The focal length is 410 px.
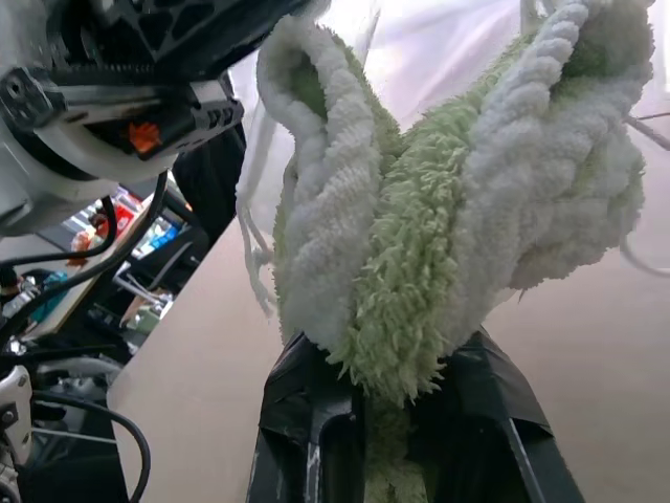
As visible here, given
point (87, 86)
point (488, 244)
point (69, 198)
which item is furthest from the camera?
point (69, 198)

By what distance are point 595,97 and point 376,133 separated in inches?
1.35

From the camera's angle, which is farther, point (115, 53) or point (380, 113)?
point (115, 53)

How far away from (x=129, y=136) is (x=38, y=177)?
4.0cm

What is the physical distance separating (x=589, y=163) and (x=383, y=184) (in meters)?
0.033

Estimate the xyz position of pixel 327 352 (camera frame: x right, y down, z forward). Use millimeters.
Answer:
(0, 15, 63)

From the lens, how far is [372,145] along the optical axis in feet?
0.209

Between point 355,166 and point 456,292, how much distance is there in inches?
0.91

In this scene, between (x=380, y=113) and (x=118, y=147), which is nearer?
(x=380, y=113)

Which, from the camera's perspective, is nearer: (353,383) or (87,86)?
(353,383)

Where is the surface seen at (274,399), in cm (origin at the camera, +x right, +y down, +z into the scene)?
(-0.8, 2.2, 6.0)

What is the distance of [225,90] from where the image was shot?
135 millimetres

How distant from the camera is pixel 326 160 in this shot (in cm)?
6.4

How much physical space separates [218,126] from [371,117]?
82mm

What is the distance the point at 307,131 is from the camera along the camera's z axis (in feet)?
0.223

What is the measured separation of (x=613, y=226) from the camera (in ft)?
0.225

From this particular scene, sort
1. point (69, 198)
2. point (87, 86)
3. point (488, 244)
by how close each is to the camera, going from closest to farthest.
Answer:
point (488, 244) → point (87, 86) → point (69, 198)

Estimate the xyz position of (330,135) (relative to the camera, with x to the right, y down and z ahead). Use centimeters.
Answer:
(0.0, -1.8, 6.5)

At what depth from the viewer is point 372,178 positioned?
0.201ft

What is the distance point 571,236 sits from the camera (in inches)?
2.59

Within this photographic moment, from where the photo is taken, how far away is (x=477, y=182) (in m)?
0.057

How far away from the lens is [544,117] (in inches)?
2.42
